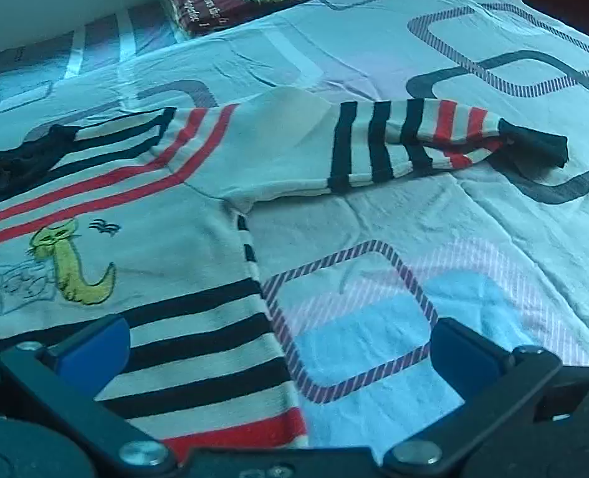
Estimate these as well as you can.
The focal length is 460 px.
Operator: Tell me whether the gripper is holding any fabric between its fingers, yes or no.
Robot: No, there is nothing gripped between the fingers.
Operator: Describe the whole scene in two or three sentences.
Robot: A long-sleeved striped garment is laid out on a patterned sheet, with one sleeve stretched out to the right. The sheet has rounded-square outlines and patches of blue. Two dark gripper fingers with blue inner pads reach in from the bottom of the view.
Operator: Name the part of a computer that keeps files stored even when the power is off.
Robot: The storage drive (SSD or hard disk)
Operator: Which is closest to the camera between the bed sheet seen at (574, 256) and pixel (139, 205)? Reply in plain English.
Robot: The bed sheet seen at (574, 256) is closest.
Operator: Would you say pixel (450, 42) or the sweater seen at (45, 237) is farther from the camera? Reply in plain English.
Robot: Pixel (450, 42) is further.
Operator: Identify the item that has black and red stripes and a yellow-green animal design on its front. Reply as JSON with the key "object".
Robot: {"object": "long-sleeved sweater"}
